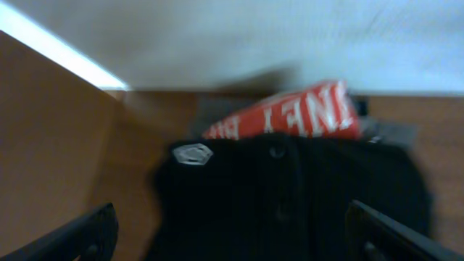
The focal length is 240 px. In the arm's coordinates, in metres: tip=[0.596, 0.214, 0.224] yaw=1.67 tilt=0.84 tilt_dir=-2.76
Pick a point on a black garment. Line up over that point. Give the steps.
Black garment: pixel (255, 205)
Going straight down, the gripper lands at: (262, 214)
Gap right in the image ≈ -0.004 m
Gap up in the image ≈ 0.005 m
Image right, in the arm's axes = (cos(yaw), sin(yaw)) = (cos(1.67), sin(1.67)) = (-0.099, 0.995)
Image up, in the arm's axes = (-sin(yaw), cos(yaw)) = (-0.995, -0.099)
Move = gap right · image right + gap up · image up = -0.004 · (-0.099, 0.995) + 0.005 · (-0.995, -0.099) = (-0.005, -0.004) m
Target = tip + move = (0.596, 0.214) + (-0.005, -0.004) = (0.591, 0.210) m
Distance to move = √((-0.005)² + (-0.004)²) = 0.006 m
Lined up to begin with (within 0.02 m)? 0.006 < 0.02, so yes
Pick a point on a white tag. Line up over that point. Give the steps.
White tag: pixel (192, 154)
Going straight down, the gripper lands at: (262, 214)
Gap right in the image ≈ -0.055 m
Gap up in the image ≈ 0.045 m
Image right, in the arm's axes = (cos(yaw), sin(yaw)) = (cos(1.67), sin(1.67)) = (-0.099, 0.995)
Image up, in the arm's axes = (-sin(yaw), cos(yaw)) = (-0.995, -0.099)
Move = gap right · image right + gap up · image up = -0.055 · (-0.099, 0.995) + 0.045 · (-0.995, -0.099) = (-0.039, -0.059) m
Target = tip + move = (0.596, 0.214) + (-0.039, -0.059) = (0.557, 0.155) m
Distance to move = √((-0.039)² + (-0.059)²) = 0.071 m
Lined up to begin with (within 0.02 m)? 0.071 ≥ 0.02, so no
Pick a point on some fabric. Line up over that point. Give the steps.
Fabric: pixel (313, 112)
Going straight down, the gripper lands at: (262, 214)
Gap right in the image ≈ 0.043 m
Gap up in the image ≈ 0.086 m
Image right, in the arm's axes = (cos(yaw), sin(yaw)) = (cos(1.67), sin(1.67)) = (-0.099, 0.995)
Image up, in the arm's axes = (-sin(yaw), cos(yaw)) = (-0.995, -0.099)
Move = gap right · image right + gap up · image up = 0.043 · (-0.099, 0.995) + 0.086 · (-0.995, -0.099) = (-0.090, 0.034) m
Target = tip + move = (0.596, 0.214) + (-0.090, 0.034) = (0.506, 0.248) m
Distance to move = √((-0.090)² + 0.034²) = 0.096 m
Lined up to begin with (within 0.02 m)? 0.096 ≥ 0.02, so no
